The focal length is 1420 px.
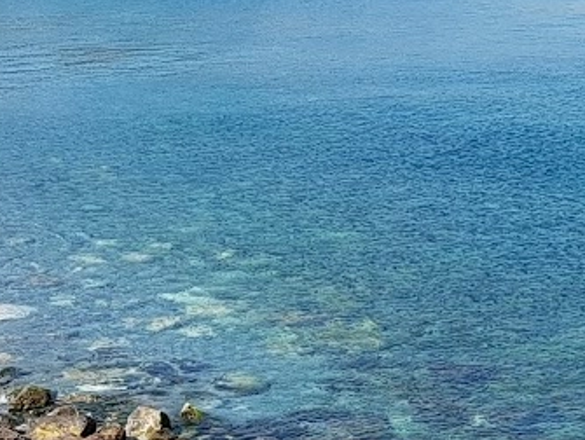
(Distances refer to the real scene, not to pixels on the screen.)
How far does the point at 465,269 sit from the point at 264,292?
3.76m

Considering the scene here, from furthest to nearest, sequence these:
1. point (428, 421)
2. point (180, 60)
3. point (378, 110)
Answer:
point (180, 60), point (378, 110), point (428, 421)

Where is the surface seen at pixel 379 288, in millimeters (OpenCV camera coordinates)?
(1461, 1157, 24560)

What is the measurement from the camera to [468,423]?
770 inches

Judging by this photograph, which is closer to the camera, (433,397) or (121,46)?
(433,397)

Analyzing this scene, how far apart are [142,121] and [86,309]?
14.2 meters

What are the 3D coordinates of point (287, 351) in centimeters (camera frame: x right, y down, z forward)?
(-9, 198, 2173)

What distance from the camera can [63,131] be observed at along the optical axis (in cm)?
3543

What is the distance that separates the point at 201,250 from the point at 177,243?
0.59 meters

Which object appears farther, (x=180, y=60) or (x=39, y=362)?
(x=180, y=60)

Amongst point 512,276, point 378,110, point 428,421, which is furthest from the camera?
point 378,110

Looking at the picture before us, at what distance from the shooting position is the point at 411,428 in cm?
1929

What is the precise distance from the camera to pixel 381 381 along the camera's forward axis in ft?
68.1

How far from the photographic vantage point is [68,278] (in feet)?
81.0

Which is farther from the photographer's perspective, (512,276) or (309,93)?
(309,93)

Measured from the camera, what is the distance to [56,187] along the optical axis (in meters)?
30.4

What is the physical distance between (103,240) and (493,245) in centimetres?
728

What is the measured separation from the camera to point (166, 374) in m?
20.8

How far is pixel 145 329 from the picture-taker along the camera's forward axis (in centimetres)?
2250

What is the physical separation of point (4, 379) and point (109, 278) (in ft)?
15.3

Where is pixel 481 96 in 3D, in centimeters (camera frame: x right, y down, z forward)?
(528, -348, 4067)

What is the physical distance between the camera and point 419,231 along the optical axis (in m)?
27.8

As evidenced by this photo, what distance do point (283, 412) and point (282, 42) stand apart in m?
31.9
